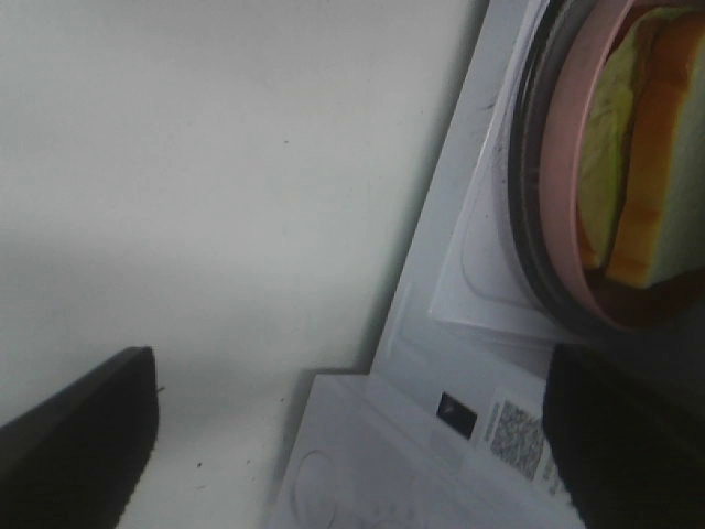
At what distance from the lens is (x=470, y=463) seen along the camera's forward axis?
201mm

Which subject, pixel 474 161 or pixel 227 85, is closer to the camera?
pixel 227 85

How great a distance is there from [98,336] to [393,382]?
129 millimetres

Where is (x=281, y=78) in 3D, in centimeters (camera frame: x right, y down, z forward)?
(-3.3, -7.7, 25.9)

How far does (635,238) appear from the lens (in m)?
0.304

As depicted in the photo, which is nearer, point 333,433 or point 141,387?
point 141,387

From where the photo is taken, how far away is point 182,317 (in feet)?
0.843

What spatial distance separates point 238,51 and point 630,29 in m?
0.182

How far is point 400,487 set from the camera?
0.736 ft

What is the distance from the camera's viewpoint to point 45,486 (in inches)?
3.05

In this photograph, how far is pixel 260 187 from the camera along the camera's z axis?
0.865ft

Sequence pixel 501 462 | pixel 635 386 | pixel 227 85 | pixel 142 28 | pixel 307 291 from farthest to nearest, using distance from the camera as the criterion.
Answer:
1. pixel 307 291
2. pixel 227 85
3. pixel 142 28
4. pixel 501 462
5. pixel 635 386

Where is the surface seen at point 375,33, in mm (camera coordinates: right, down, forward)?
(11, -106, 280)

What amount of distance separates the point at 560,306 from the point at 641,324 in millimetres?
48

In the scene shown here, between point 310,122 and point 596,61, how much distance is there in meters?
0.132

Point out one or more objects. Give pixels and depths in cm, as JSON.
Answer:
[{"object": "sandwich", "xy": [650, 164], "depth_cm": 28.1}]

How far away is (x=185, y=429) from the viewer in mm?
270

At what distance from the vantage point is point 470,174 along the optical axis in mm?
266
